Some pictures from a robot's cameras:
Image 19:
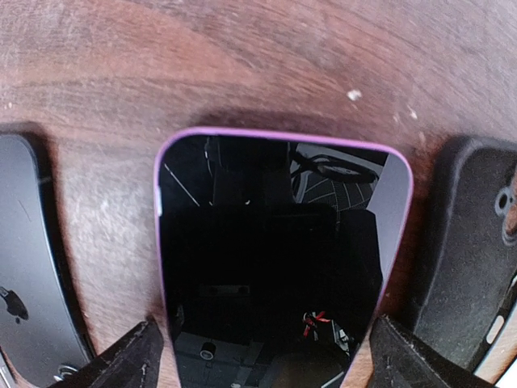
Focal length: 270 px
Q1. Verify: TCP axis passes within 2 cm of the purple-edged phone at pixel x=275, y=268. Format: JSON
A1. {"answer": false}

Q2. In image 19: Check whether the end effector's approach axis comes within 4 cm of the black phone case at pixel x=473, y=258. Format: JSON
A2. {"answer": false}

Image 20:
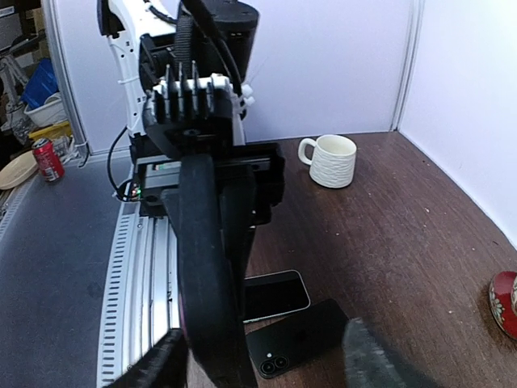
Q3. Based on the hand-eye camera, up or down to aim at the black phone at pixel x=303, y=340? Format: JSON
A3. {"answer": "down"}

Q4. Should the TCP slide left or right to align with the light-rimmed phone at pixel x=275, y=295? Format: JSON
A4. {"answer": "right"}

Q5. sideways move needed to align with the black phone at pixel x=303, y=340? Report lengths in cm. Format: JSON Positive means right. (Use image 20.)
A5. {"right_cm": 5.3}

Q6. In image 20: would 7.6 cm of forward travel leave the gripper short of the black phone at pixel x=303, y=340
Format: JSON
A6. {"answer": true}

